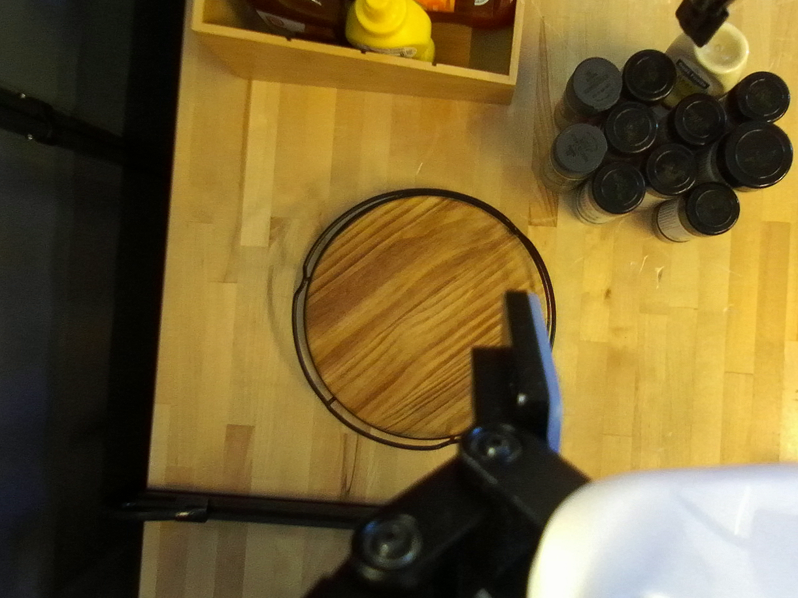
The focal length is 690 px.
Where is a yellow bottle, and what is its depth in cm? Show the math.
Position in the image: (387, 19)
Edge pixels: (349, 11), (431, 26)
Size in pixels = sqrt((431 - 349)^2 + (26 - 11)^2) = 83 px
Real size: about 7.1 cm
Distance from the camera = focal length * real size / size in pixels = 690 * 7.1 / 83 = 59.0 cm
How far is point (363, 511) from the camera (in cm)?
65.8
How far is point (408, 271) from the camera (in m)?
0.65
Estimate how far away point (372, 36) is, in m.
0.56
